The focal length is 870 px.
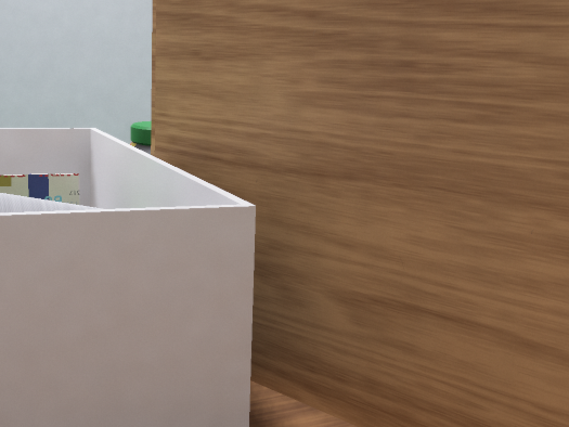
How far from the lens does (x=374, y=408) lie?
436mm

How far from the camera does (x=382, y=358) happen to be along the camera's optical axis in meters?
0.43

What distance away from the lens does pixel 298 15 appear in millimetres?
445

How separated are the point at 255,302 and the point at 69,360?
15.1cm

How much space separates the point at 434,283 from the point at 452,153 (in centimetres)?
6.1

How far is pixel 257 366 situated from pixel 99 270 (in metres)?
0.16

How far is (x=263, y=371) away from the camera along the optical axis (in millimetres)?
492

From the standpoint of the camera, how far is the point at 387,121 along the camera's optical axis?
412 mm

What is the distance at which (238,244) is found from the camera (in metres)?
0.38

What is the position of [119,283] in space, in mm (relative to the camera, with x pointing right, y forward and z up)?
(-69, 362, -29)

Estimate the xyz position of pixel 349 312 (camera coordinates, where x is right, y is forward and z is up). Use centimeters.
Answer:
(3.3, 44.1, -5.0)

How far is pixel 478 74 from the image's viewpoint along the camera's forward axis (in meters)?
0.38

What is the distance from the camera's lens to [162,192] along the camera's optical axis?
1.670 ft

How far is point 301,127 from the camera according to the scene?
17.77 inches

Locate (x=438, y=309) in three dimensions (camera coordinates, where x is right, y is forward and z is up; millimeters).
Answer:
(70, 402, -44)
